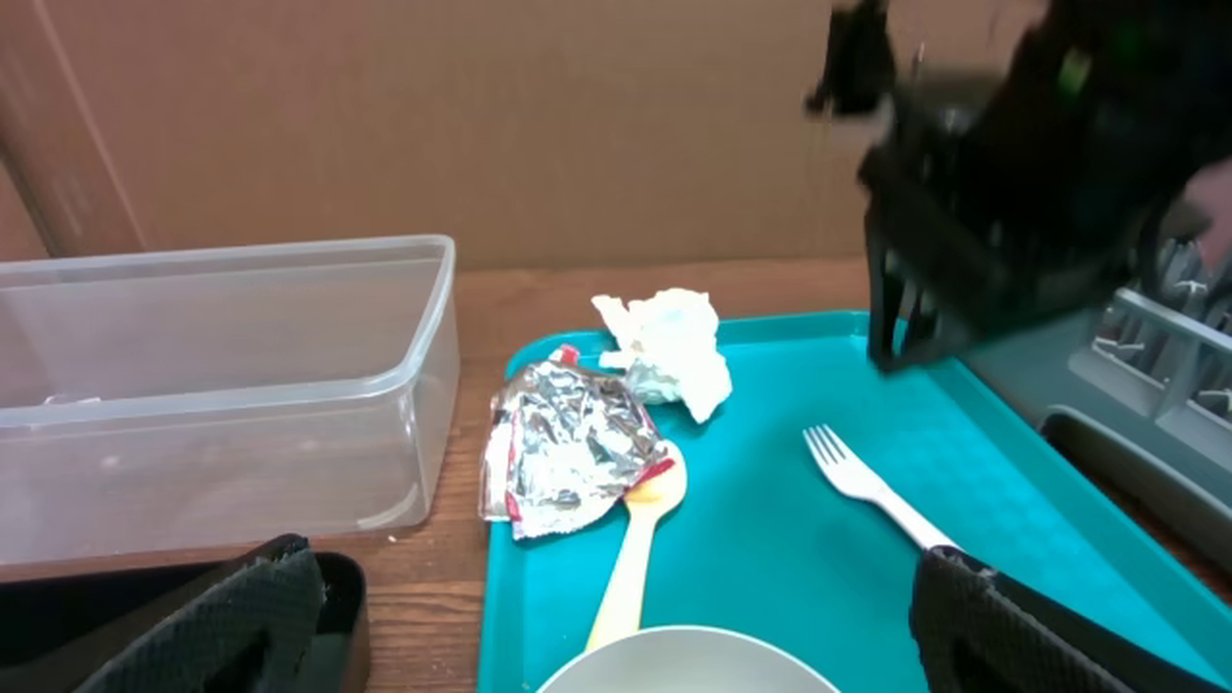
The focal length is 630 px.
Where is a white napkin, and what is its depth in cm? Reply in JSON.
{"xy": [665, 330], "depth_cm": 38.5}
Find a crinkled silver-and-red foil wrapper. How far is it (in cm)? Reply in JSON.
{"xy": [574, 449], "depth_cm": 31.5}
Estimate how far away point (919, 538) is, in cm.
29.7
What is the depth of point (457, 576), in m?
0.30
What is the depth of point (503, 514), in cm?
30.4
